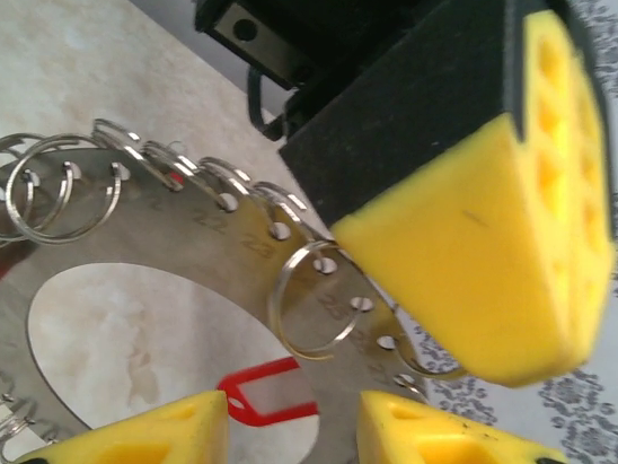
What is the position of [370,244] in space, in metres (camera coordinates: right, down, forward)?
(0.011, 0.002, 0.078)

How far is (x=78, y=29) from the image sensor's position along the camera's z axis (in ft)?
1.563

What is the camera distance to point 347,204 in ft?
0.269

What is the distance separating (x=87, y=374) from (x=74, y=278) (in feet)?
0.239

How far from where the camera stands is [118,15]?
559 millimetres

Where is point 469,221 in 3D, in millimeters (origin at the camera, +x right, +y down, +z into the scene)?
(24, -2, 68)

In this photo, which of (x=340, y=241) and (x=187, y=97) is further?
(x=187, y=97)

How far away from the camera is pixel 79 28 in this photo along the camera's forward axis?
1.572ft

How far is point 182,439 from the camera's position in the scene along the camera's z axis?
2.71 inches

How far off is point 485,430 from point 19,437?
0.275 m

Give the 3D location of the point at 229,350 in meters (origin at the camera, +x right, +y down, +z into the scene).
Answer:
(-0.076, 0.112, 0.415)

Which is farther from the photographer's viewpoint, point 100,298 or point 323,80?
point 100,298

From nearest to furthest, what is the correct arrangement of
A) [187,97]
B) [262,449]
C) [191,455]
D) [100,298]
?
[191,455], [100,298], [262,449], [187,97]

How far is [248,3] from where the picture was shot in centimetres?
10.7

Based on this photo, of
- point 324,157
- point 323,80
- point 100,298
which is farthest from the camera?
point 100,298

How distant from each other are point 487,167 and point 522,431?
24.67 inches

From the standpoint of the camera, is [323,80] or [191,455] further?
[323,80]

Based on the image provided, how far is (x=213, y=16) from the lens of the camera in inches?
4.30

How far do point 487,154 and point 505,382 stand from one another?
37 millimetres

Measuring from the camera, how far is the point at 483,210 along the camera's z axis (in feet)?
0.219

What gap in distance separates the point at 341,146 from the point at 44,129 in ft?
1.221

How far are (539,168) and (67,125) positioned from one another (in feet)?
1.377

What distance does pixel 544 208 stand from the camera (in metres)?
0.069
